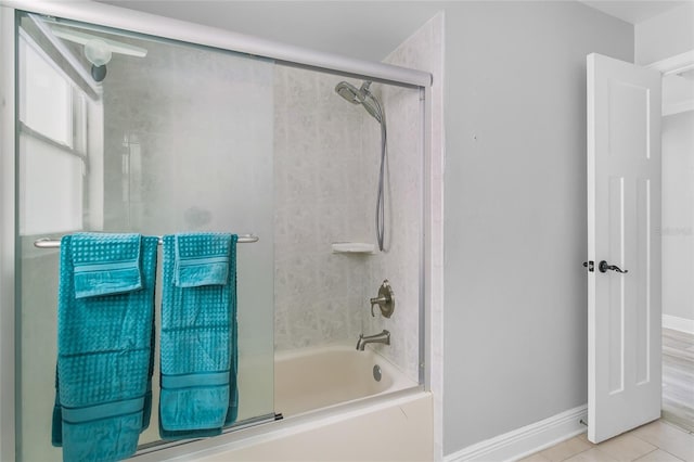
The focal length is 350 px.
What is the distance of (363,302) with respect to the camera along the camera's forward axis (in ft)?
7.91

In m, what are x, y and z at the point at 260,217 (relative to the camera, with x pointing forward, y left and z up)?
(1.38, 0.34, 0.05)

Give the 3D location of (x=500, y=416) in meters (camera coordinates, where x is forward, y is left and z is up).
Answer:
(1.74, -0.76, -0.92)

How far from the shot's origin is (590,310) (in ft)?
6.00

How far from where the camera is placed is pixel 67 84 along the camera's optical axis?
1150 mm

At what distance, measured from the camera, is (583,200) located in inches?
78.3

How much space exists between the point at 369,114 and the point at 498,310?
1387 millimetres

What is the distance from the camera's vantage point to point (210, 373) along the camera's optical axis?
1185 millimetres

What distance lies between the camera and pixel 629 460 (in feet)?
5.62

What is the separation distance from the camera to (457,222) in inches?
64.3

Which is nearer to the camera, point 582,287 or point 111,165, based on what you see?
point 111,165

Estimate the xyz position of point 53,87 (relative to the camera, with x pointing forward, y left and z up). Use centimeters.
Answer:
(113, 94, 46)

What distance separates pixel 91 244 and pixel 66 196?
8.4 inches

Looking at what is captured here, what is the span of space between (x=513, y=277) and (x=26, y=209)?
197cm

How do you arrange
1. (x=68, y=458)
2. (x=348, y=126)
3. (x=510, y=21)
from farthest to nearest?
(x=348, y=126), (x=510, y=21), (x=68, y=458)

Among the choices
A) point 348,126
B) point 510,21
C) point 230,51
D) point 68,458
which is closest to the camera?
point 68,458

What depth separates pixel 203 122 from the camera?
131cm

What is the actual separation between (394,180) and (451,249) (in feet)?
1.89

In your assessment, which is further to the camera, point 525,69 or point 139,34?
point 525,69

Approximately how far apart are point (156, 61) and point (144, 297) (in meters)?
0.82

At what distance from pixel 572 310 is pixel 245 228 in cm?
180

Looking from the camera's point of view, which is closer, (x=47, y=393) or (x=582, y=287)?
(x=47, y=393)

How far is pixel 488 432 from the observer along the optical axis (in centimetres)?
171
